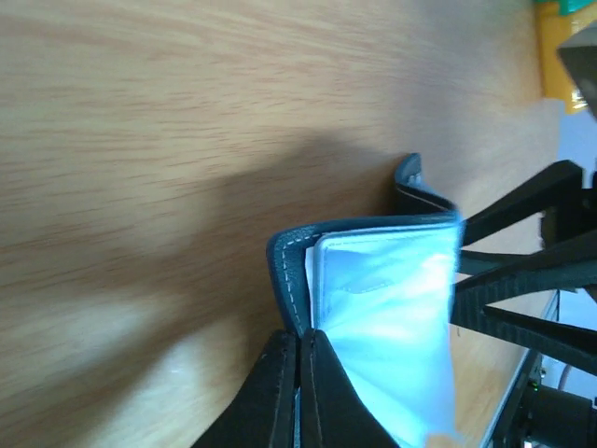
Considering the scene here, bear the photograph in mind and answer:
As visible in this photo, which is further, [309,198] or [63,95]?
[309,198]

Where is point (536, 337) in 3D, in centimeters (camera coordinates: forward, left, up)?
(14.3, -9.5, -4.6)

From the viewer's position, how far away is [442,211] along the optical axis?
14.7 cm

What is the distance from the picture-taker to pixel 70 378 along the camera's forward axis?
0.080 metres

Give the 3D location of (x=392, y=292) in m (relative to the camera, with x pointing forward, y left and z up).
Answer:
(0.120, -0.032, -0.023)

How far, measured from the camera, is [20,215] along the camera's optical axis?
7.1 centimetres

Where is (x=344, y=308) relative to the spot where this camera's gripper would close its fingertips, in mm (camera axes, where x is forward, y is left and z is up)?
(15, -14, 7)

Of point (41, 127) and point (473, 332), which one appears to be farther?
point (473, 332)

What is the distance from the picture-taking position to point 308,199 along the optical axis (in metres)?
0.134

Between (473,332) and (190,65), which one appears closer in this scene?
(190,65)

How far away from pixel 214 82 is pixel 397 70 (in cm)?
11.0

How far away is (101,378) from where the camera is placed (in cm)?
8.4

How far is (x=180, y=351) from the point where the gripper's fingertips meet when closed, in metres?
0.032

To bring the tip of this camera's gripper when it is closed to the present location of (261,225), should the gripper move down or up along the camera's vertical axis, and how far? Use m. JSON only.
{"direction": "up", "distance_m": 0.032}

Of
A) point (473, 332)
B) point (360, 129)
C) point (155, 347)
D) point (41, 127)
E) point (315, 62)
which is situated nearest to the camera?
point (41, 127)

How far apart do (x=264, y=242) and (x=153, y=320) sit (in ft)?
0.137

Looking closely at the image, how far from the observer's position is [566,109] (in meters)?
0.431

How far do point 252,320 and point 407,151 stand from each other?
4.80 inches

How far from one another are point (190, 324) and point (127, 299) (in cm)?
2.0

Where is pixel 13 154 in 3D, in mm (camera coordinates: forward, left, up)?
(70, 55, 13)

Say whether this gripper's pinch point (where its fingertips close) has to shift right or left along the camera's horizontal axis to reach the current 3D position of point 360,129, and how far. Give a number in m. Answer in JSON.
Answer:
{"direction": "right", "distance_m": 0.027}

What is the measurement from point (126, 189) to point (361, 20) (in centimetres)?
12.2

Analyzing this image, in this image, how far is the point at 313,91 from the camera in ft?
0.436

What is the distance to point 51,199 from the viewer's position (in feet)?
0.246

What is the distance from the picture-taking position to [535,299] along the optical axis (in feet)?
1.643

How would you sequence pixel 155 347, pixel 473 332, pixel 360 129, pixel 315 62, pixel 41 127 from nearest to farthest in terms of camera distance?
1. pixel 41 127
2. pixel 155 347
3. pixel 315 62
4. pixel 360 129
5. pixel 473 332

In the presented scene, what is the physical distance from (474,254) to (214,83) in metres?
0.157
